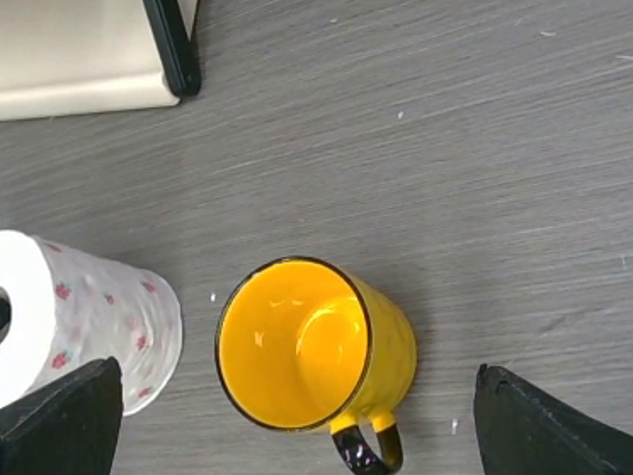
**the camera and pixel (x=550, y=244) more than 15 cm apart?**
Yep

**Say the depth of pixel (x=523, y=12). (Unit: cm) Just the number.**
41.0

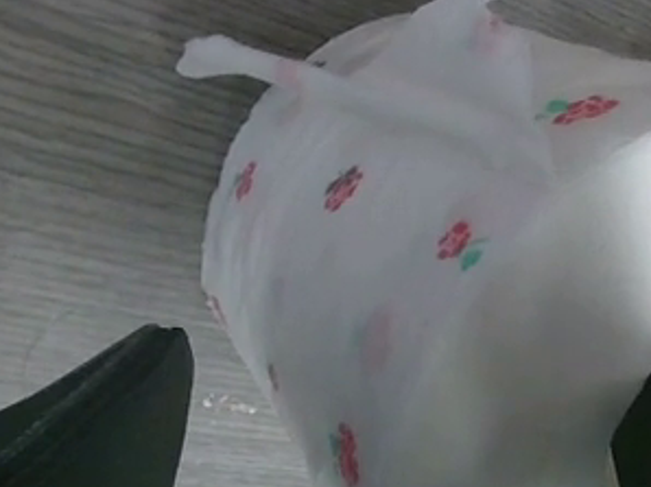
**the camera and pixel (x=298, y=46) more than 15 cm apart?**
Yep

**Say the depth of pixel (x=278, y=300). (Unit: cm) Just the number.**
15.3

